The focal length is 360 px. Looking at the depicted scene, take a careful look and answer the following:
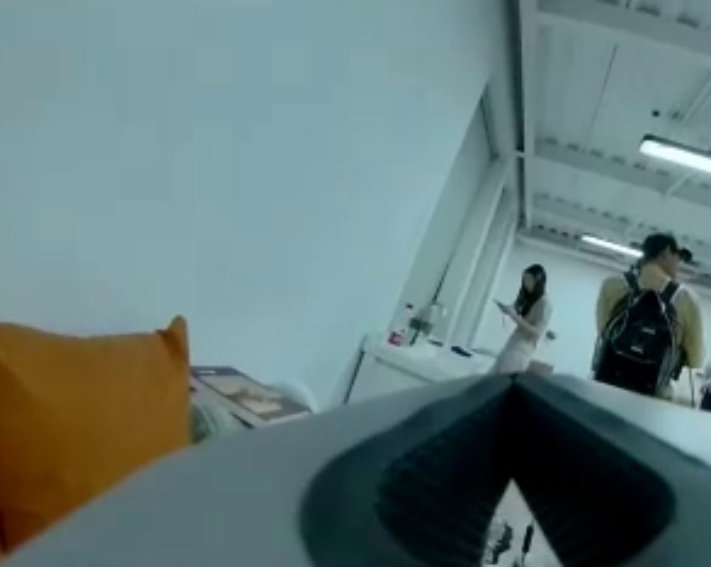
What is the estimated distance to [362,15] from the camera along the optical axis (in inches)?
31.84

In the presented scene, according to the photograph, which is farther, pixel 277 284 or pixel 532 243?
pixel 532 243

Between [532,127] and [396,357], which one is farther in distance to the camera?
[532,127]

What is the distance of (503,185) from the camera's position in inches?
119.30

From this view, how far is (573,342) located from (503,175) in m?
2.17

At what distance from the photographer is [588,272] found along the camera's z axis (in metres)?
3.70

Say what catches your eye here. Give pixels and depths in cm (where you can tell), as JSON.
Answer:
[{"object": "orange cushions", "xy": [69, 403]}, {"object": "book", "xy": [243, 398], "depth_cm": 73.6}]

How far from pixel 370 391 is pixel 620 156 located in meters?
2.86

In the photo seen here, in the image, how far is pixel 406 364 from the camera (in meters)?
1.49

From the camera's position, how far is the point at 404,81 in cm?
108.6

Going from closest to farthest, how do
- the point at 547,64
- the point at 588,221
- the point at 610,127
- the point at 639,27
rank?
1. the point at 639,27
2. the point at 547,64
3. the point at 610,127
4. the point at 588,221

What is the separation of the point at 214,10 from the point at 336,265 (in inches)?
30.88

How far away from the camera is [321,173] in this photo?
3.186ft

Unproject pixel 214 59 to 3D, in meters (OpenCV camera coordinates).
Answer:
(-0.272, -0.370, 0.598)

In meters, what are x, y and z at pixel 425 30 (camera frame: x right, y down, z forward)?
(0.183, -0.849, 1.052)

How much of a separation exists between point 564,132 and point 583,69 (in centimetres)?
88.1

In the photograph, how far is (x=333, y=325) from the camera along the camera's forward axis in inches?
52.00

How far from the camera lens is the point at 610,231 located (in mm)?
3175
